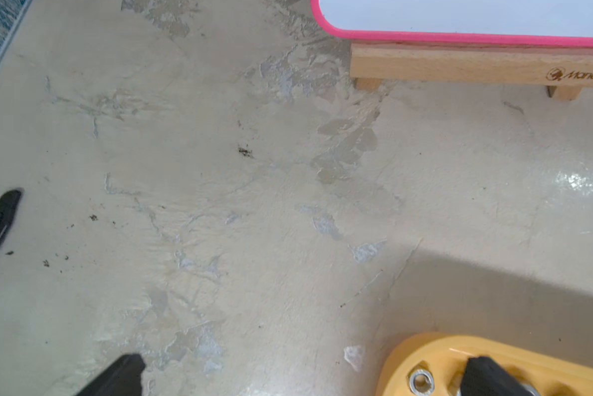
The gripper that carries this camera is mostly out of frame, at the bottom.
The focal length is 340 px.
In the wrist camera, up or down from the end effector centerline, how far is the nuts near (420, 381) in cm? 13.4cm down
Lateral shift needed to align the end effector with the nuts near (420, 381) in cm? 7.8cm right
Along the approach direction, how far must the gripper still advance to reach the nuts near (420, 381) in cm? 8.8cm
